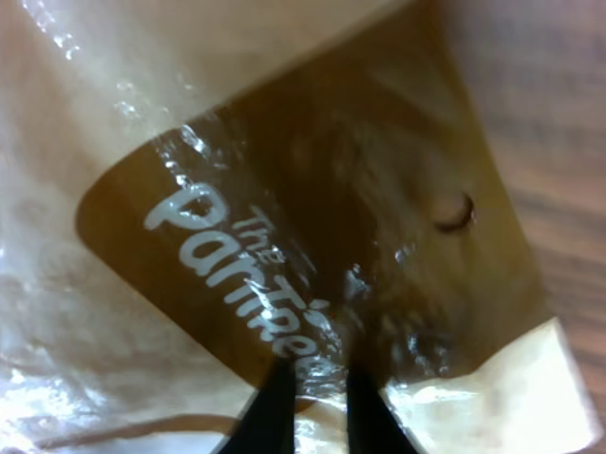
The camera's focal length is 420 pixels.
Question: Do you know how far the fingertips are from the tan PanTree pouch? (in centimeters) Format: JSON
Answer: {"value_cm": 3.8}

